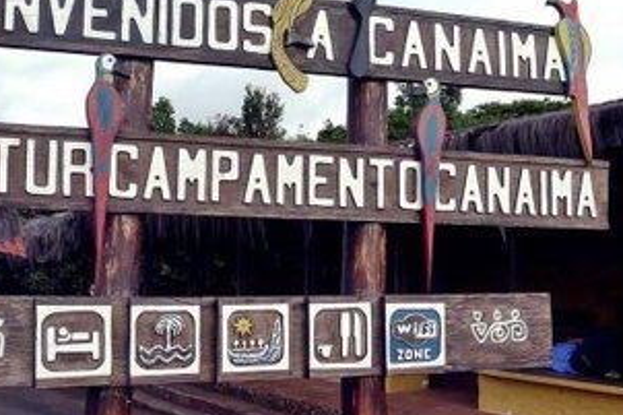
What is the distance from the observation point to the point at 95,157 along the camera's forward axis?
2986mm

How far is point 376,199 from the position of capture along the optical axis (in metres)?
3.40

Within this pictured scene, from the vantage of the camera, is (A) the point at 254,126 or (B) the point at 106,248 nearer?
(B) the point at 106,248

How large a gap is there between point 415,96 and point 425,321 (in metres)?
0.96

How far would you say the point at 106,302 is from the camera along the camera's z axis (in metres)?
2.98

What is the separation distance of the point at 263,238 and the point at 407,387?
9.47 feet

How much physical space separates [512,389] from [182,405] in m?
4.73

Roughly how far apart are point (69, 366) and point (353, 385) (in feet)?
3.75

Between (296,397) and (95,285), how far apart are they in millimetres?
8120

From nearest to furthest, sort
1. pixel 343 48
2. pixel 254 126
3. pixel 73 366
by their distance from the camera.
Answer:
pixel 73 366 < pixel 343 48 < pixel 254 126

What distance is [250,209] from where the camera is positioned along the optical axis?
10.5 ft

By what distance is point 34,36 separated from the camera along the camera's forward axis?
307 cm

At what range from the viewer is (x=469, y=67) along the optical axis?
141 inches

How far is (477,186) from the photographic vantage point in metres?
3.54

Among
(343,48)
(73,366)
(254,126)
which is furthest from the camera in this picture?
(254,126)

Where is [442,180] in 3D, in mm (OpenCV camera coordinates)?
(526, -107, 3495)

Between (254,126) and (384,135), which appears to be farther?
(254,126)

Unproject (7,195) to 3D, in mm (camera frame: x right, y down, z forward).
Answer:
(-1002, -41, 2900)

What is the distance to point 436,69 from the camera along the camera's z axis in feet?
11.6

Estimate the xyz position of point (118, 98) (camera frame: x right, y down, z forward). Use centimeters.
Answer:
(-67, -38, 304)

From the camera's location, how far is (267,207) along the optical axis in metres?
3.24

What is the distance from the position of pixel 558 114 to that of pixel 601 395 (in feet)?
9.13
